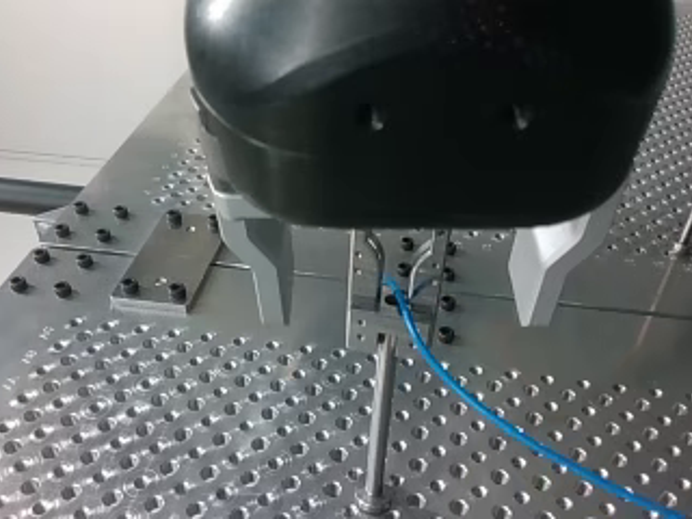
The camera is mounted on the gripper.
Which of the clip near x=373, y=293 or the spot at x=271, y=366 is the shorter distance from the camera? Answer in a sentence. The clip near x=373, y=293 is nearer.
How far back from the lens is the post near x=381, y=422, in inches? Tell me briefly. About 10.7 inches.
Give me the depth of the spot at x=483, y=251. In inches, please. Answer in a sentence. It's about 18.4 inches away.
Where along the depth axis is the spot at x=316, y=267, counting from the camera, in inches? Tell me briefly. 17.7 inches.
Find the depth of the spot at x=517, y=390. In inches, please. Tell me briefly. Looks like 14.4 inches.
